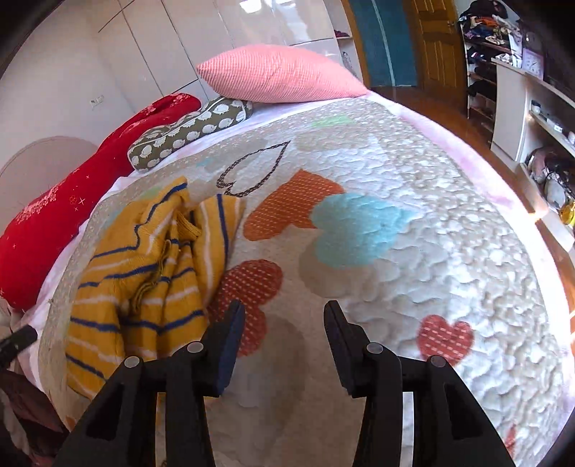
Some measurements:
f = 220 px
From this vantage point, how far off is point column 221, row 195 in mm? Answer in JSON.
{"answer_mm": 238}
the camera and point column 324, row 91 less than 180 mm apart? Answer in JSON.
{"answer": false}
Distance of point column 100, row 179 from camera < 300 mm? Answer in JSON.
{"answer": false}
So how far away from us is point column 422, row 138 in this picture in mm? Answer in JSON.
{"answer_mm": 245}
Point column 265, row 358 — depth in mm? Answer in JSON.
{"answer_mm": 143}
